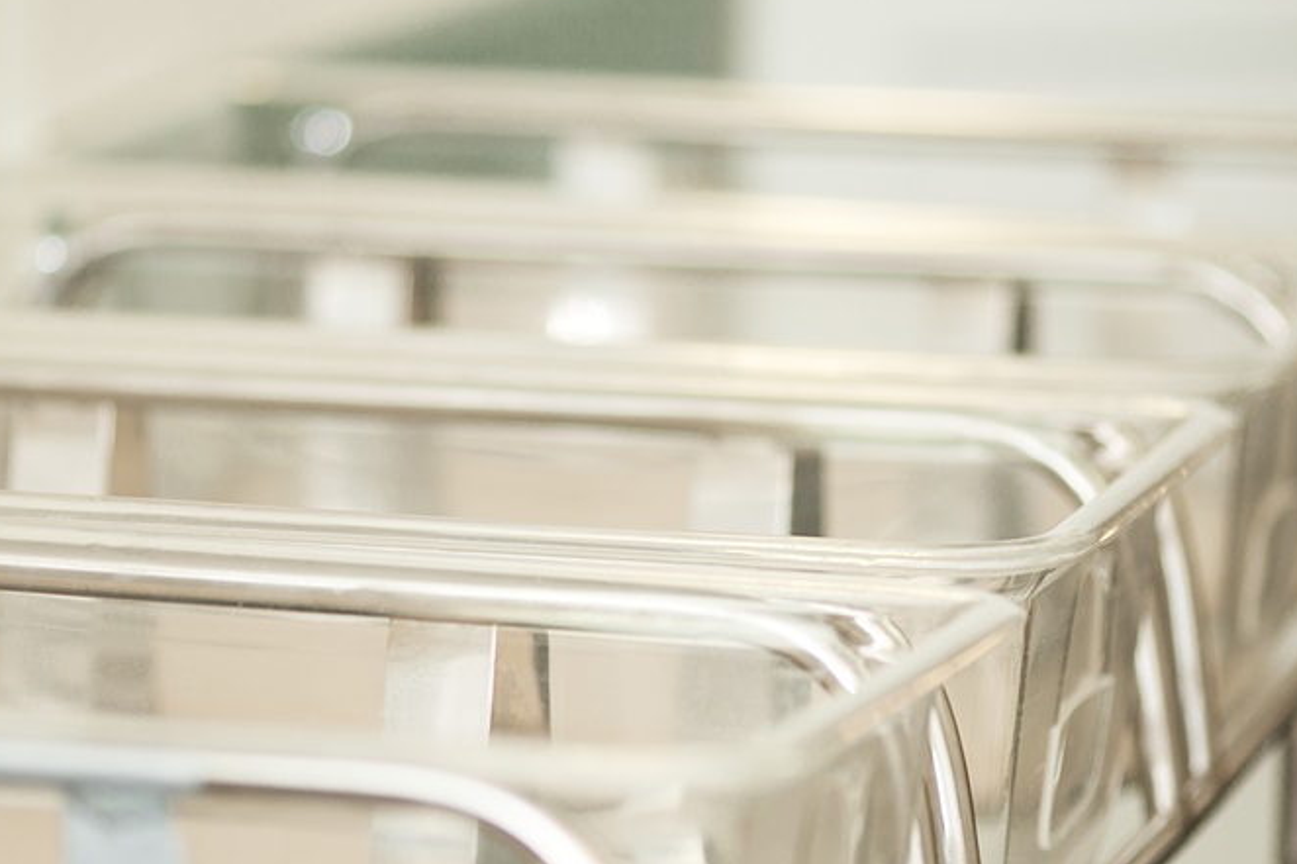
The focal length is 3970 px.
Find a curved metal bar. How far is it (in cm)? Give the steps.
Location: (653, 251)
Opposite edges: (69, 230), (1280, 304)
Size in pixels = √((1280 - 69)² + (304 - 230)²) = 1213 px
Physical size ≈ 62.1 cm
Depth = focal length × physical size / size in pixels = 3970 × 62.1 / 1213 = 203.2 cm
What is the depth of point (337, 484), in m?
1.825
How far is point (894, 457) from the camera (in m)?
1.696
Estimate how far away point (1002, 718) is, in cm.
145.7
